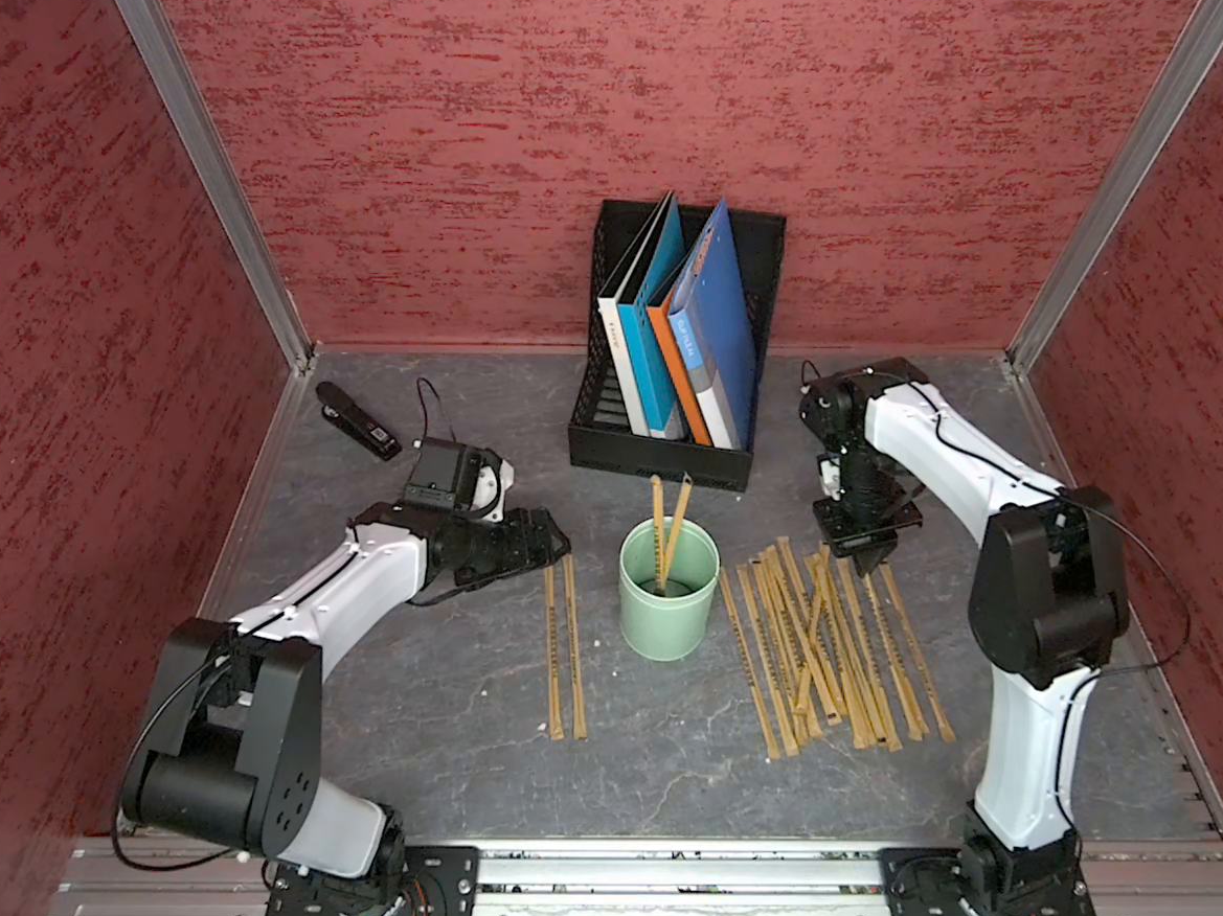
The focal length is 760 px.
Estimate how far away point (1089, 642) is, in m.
0.554
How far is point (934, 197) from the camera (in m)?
1.039
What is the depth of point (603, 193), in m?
1.034
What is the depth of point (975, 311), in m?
1.203
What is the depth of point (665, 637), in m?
0.893
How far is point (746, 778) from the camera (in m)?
0.826
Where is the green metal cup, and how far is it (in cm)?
(673, 625), 86.7 cm
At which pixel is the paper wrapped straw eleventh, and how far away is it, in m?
(832, 713), 0.849 m
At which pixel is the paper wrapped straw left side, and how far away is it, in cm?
(580, 731), 85.4 cm
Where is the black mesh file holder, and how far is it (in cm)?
(601, 434), 102.4 cm
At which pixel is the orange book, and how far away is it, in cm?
(658, 312), 86.9 cm
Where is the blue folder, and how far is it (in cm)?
(709, 292), 90.7 cm
